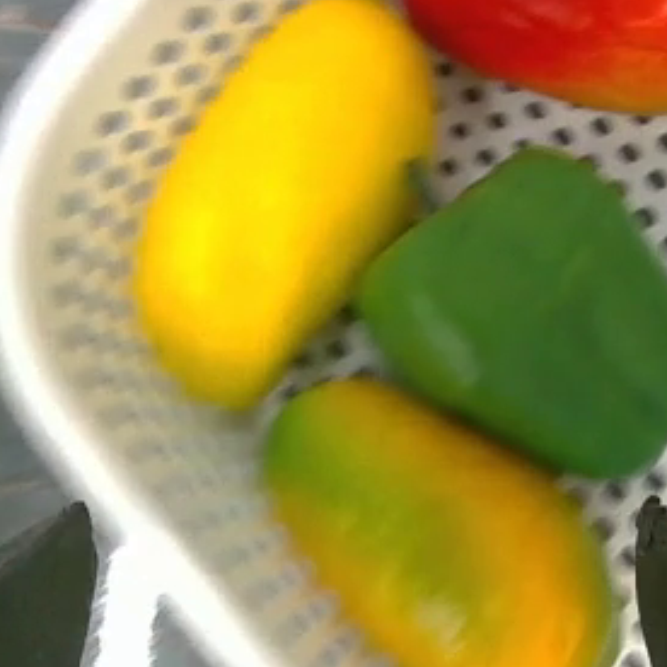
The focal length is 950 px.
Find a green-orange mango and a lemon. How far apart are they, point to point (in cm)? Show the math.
Green-orange mango: at (441, 544), depth ≈ 23.3 cm
Lemon: at (283, 184), depth ≈ 24.9 cm
Gap in the image plane ≈ 10.1 cm
Depth gap = 24.9 - 23.3 = 1.6 cm
Straight-line distance = √(gap in the image plane² + depth gap²) = √(10.1² + 1.6²) = 10.2 cm
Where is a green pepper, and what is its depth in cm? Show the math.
Location: (537, 305)
Opposite edges: (450, 204), (641, 472)
Size in the image = √((641 - 450)² + (472 - 204)²) = 329 px
Actual size ≈ 8.4 cm
Distance = focal length · actual size / size in the image = 950 · 8.4 / 329 = 24.3 cm
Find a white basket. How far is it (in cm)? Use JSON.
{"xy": [90, 136], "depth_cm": 24.2}
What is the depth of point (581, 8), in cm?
24.7
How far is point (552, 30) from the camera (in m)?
0.252
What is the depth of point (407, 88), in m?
0.259
